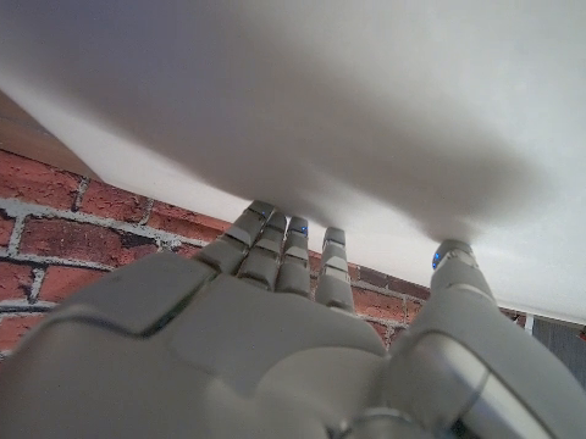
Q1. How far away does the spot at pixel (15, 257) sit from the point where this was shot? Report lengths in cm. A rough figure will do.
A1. 46 centimeters

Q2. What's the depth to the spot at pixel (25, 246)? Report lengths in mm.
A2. 460 millimeters

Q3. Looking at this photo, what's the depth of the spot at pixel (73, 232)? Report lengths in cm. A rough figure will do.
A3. 49 centimeters

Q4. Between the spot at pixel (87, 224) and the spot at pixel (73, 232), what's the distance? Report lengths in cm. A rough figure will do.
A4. 2 centimeters

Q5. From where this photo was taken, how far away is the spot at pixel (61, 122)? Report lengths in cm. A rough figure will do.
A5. 14 centimeters

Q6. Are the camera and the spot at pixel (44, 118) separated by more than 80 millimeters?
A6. Yes

